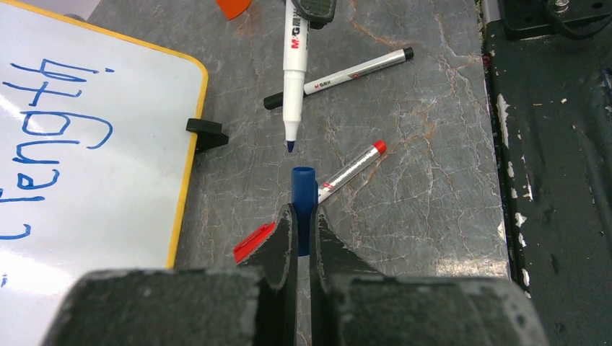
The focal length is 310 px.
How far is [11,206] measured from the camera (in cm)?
20.9

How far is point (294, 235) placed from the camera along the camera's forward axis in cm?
10.7

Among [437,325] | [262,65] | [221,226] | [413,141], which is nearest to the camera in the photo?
[437,325]

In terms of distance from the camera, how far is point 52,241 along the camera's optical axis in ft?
0.690

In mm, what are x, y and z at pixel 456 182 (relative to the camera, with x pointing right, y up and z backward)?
(97, -5, -208)

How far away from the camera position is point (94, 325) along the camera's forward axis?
0.100 ft

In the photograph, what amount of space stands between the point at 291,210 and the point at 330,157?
12.9 cm

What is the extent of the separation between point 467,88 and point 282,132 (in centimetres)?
15.6

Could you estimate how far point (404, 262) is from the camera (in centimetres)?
19.6

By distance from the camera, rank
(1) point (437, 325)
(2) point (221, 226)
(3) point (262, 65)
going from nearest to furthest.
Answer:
(1) point (437, 325) → (2) point (221, 226) → (3) point (262, 65)

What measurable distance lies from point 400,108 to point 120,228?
9.25 inches

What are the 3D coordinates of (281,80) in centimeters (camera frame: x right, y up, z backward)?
(-3.0, 9.7, -32.2)

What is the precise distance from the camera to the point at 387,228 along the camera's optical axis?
8.26 inches

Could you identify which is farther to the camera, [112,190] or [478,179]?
[112,190]

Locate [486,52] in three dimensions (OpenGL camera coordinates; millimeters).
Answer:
(140, 98, -248)

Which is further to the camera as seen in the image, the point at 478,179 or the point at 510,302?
the point at 478,179

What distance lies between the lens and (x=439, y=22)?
0.279 metres

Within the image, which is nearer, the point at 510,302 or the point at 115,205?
the point at 510,302

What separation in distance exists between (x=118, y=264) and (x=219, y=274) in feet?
0.767

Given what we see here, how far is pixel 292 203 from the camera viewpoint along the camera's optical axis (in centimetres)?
14.2

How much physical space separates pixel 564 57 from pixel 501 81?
0.042 meters

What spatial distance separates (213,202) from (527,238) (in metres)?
0.234

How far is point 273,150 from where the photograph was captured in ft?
0.920
